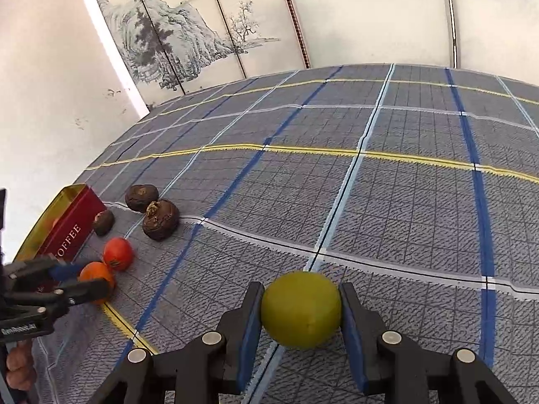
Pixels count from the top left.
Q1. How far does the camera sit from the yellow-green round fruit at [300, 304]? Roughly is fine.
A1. 0.10 m

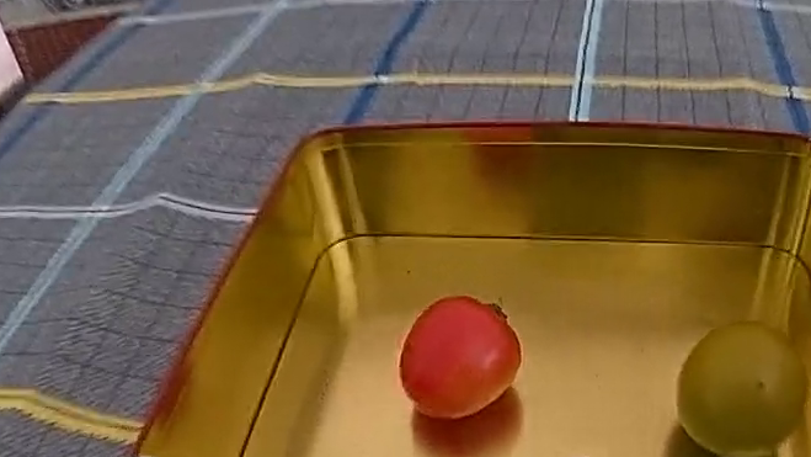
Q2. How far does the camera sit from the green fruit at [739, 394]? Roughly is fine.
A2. 0.17 m

